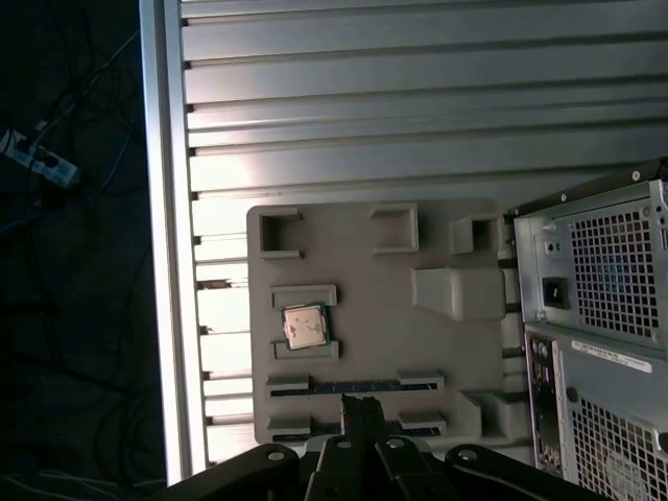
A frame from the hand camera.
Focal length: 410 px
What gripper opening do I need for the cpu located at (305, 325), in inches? 1.4 in.
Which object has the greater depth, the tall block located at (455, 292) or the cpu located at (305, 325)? The cpu.
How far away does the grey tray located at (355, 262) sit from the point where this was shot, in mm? 360 mm.
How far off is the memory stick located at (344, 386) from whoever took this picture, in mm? 348 mm.
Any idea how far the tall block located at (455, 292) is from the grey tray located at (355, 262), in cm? 14.6 cm.
